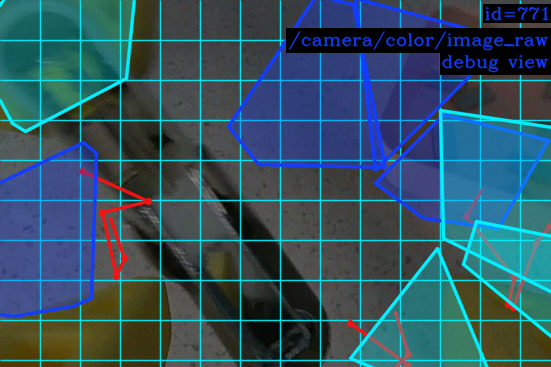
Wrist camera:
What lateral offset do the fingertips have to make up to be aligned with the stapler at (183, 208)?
Probably 2.9cm to the left.
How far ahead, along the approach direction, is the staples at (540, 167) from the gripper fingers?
Looks like 19.6cm.
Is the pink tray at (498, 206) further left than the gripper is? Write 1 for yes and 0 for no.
0
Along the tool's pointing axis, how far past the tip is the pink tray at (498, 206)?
Looks like 15.6cm.
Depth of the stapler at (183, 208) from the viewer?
13.2cm from the camera.
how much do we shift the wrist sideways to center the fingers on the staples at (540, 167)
Roughly 14.2cm to the right for the staples at (540, 167).
